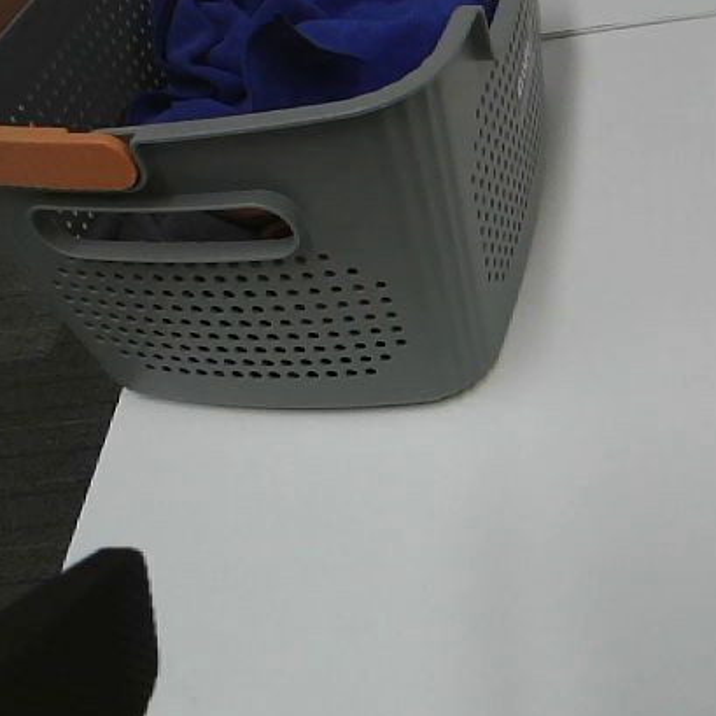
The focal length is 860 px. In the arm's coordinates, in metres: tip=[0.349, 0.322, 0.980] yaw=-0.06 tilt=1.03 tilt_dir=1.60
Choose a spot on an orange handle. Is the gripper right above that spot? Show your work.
Orange handle: at (35, 154)
Going straight down, the gripper lands: below the picture
Error right in the picture ~ -0.184 m
Error up in the picture ~ 0.223 m
Picture right, in the arm's axes = (cos(yaw), sin(yaw)) = (cos(-0.06), sin(-0.06)) = (0.998, -0.060)
Picture up, in the arm's axes = (-sin(yaw), cos(yaw)) = (0.060, 0.998)
Move = error right * picture right + error up * picture up = -0.184 * (0.998, -0.060) + 0.223 * (0.060, 0.998) = (-0.170, 0.234) m
Target = tip + move = (0.349, 0.322) + (-0.170, 0.234) = (0.179, 0.556) m
Distance to move = sqrt((-0.170)**2 + 0.234**2) = 0.289 m
Lined up (within 0.02 m)? 0.289 >= 0.02, so no
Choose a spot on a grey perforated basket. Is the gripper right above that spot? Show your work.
Grey perforated basket: at (335, 279)
Going straight down, the gripper lands: below the picture
Error right in the picture ~ -0.090 m
Error up in the picture ~ 0.227 m
Picture right, in the arm's axes = (cos(yaw), sin(yaw)) = (cos(-0.06), sin(-0.06)) = (0.998, -0.060)
Picture up, in the arm's axes = (-sin(yaw), cos(yaw)) = (0.060, 0.998)
Move = error right * picture right + error up * picture up = -0.090 * (0.998, -0.060) + 0.227 * (0.060, 0.998) = (-0.076, 0.232) m
Target = tip + move = (0.349, 0.322) + (-0.076, 0.232) = (0.273, 0.554) m
Distance to move = sqrt((-0.076)**2 + 0.232**2) = 0.244 m
Lined up (within 0.02 m)? 0.244 >= 0.02, so no
